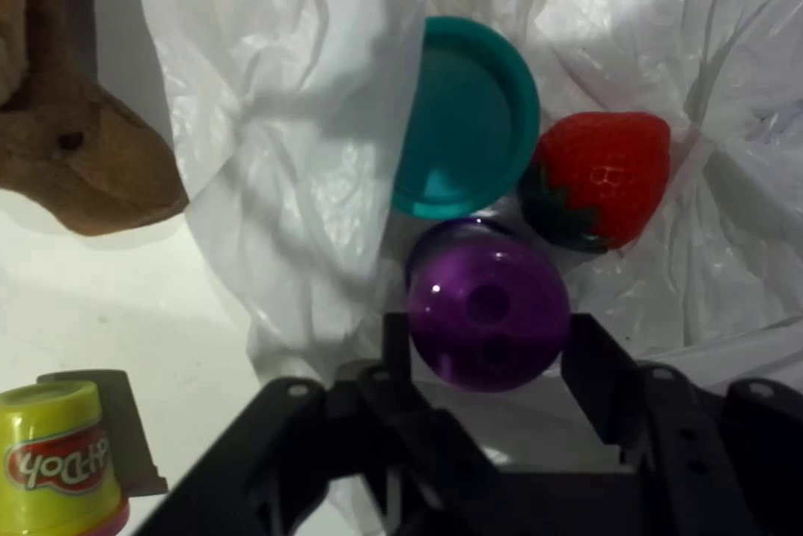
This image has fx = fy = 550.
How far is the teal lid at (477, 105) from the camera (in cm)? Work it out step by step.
Actual size ≈ 4.7 cm
Edge pixels: (455, 217), (492, 30)
Apparent size = sqrt((492 - 455)^2 + (217 - 30)^2) = 191 px
Depth = focal length * actual size / apparent size = 550 * 4.7 / 191 = 13.5 cm
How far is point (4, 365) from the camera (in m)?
0.22
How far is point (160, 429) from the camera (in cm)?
22.7
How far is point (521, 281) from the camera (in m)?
0.14
